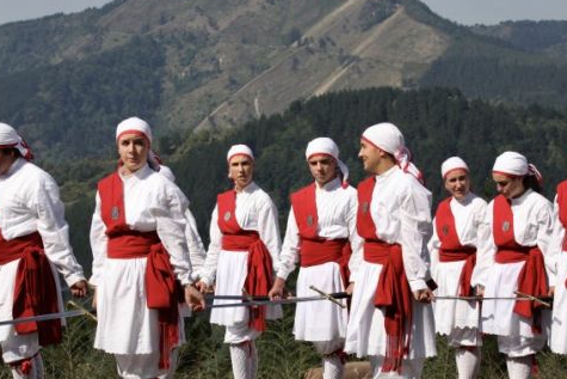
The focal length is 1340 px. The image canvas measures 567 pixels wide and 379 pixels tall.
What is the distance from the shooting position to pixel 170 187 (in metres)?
7.81

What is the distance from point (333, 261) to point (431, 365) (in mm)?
3637

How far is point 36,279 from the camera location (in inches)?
354

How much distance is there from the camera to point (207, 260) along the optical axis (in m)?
11.6

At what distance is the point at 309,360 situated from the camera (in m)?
13.3

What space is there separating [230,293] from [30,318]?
3502 millimetres

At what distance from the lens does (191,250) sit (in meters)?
8.62

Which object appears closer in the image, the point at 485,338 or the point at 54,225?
the point at 54,225

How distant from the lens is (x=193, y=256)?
8.58 metres

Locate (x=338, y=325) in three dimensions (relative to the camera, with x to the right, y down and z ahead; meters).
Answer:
(0.41, 1.03, 10.06)

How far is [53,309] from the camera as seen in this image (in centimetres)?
913

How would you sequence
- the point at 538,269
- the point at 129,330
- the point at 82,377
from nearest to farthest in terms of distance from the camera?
1. the point at 129,330
2. the point at 538,269
3. the point at 82,377

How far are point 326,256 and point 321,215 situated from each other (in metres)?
0.33

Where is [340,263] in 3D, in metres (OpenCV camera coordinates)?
(0.44, 0.57, 10.31)

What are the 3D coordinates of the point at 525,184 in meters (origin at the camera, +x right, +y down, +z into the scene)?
(1.91, -0.04, 10.56)

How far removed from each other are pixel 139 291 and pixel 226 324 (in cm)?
373

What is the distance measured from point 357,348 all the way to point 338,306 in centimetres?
164

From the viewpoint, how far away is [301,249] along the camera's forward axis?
10.5 metres

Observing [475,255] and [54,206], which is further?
[475,255]

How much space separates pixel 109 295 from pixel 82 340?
5324 millimetres

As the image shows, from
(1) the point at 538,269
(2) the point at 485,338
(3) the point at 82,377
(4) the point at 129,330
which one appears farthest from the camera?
(2) the point at 485,338

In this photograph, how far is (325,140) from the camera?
1070 cm

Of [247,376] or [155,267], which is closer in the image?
[155,267]
